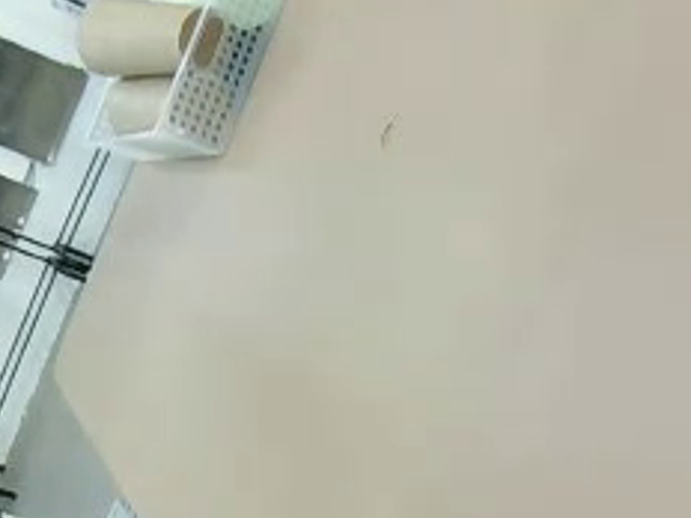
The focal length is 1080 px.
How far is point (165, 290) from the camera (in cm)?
102.8
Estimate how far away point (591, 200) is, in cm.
51.2
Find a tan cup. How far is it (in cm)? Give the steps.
Location: (129, 34)
Opposite edges: (150, 1), (150, 75)
Size in the image = 75 − 1 = 74 px
Real size ≈ 7.3 cm
Distance from the camera = focal length × real size ÷ size in the image = 1080 × 7.3 ÷ 74 = 106.5 cm
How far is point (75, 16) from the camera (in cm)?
429.3
